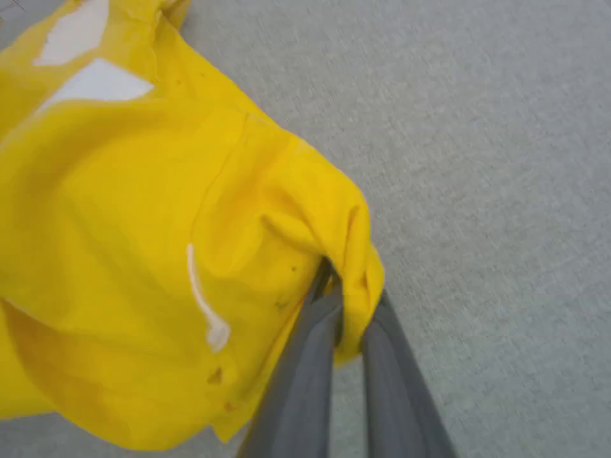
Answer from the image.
- the spot at pixel (289, 58) distance from viewpoint: 19.7 cm
- the spot at pixel (429, 352) z distance from camera: 13.3 cm
- the spot at pixel (553, 213) → the spot at pixel (174, 76) length: 21.6 cm
